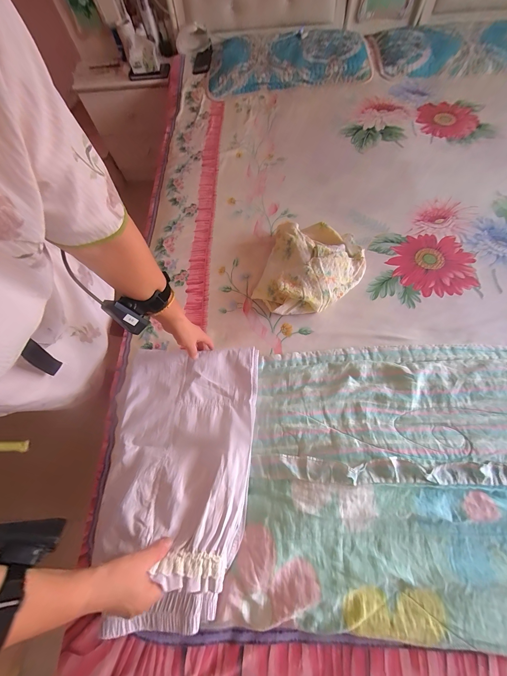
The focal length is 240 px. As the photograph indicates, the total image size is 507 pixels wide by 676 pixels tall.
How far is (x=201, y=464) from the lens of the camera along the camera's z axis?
1.417ft

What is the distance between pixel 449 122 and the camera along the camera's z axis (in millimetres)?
993

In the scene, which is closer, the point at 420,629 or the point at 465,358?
the point at 420,629

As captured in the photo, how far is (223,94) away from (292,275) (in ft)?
3.250

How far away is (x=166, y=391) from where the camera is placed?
53.5 centimetres

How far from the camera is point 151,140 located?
1.233 meters

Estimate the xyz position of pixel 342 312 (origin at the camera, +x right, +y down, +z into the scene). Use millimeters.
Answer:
(228, -66, 619)

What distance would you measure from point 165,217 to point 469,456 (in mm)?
994

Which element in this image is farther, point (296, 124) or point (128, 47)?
point (128, 47)

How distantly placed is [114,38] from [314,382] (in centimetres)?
175.5

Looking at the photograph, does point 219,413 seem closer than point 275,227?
Yes

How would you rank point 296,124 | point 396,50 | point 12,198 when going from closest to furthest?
point 12,198 < point 296,124 < point 396,50

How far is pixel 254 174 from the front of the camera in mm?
879

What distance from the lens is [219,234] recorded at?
76.7 centimetres

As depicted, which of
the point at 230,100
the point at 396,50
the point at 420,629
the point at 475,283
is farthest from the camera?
the point at 396,50

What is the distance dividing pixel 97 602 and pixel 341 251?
2.563 feet

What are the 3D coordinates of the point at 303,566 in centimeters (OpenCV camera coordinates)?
(8.1, 37.0, 39.3)

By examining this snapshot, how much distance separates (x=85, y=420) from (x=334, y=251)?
81.3cm

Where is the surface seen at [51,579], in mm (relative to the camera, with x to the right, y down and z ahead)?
(-226, 270, 270)

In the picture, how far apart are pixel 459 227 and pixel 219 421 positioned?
2.907 feet

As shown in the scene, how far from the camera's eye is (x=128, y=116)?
1.222 metres

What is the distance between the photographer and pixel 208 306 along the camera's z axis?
661mm

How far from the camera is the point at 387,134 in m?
0.959
